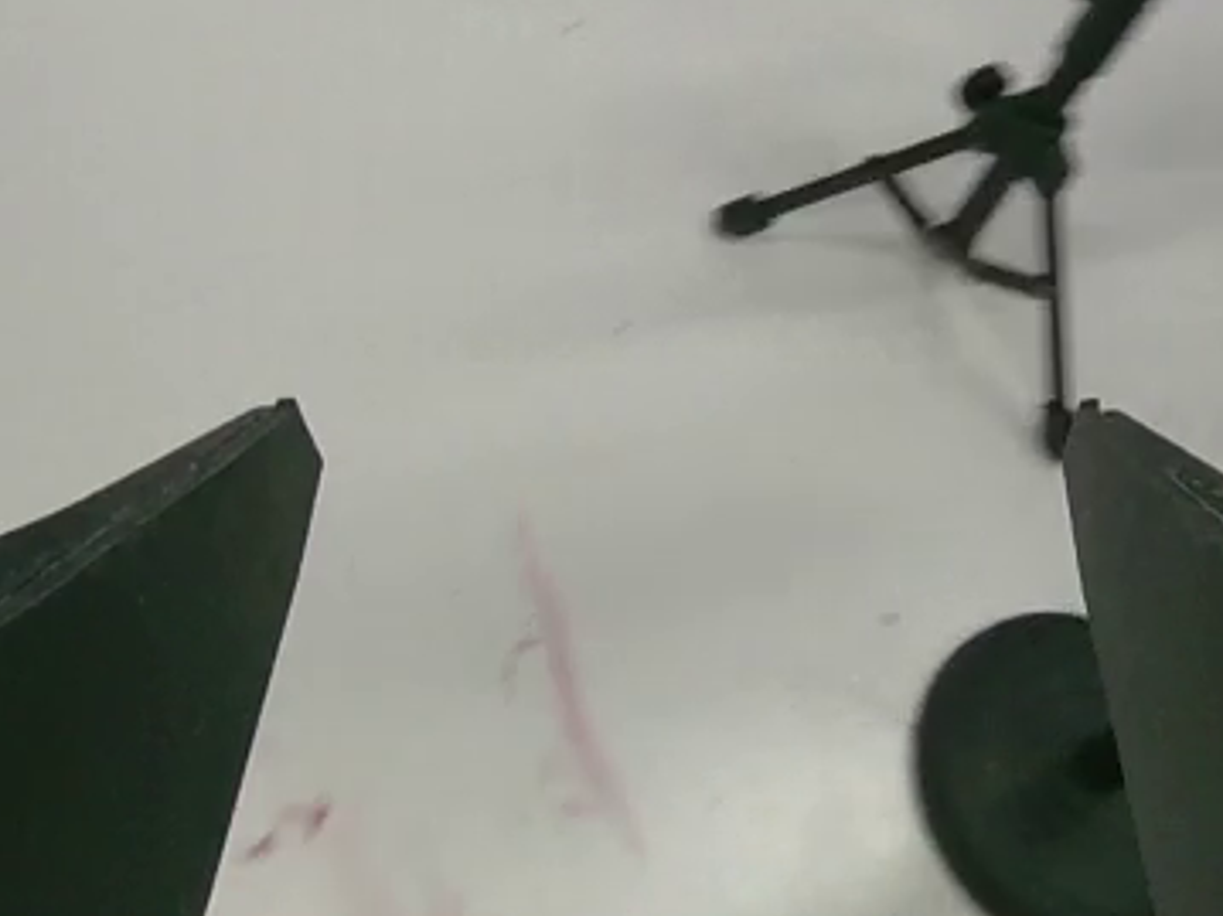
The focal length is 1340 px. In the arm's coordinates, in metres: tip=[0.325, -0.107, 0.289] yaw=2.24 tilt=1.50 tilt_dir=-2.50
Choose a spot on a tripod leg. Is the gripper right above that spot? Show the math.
Tripod leg: at (747, 216)
Spot straight below the gripper: (452, 904)
Gap right in the image: about 0.081 m
Gap up in the image: about 0.244 m
Image right, in the arm's axes = (cos(yaw), sin(yaw)) = (cos(2.24), sin(2.24)) = (-0.620, 0.784)
Image up, in the arm's axes = (-sin(yaw), cos(yaw)) = (-0.784, -0.620)
Move = gap right * image right + gap up * image up = 0.081 * (-0.620, 0.784) + 0.244 * (-0.784, -0.620) = (-0.242, -0.088) m
Goal = tip + move = (0.325, -0.107) + (-0.242, -0.088) = (0.083, -0.195) m
Distance to move = sqrt((-0.242)^2 + (-0.088)^2) = 0.258 m
Lined up (within 0.02 m)? 0.258 >= 0.02, so no
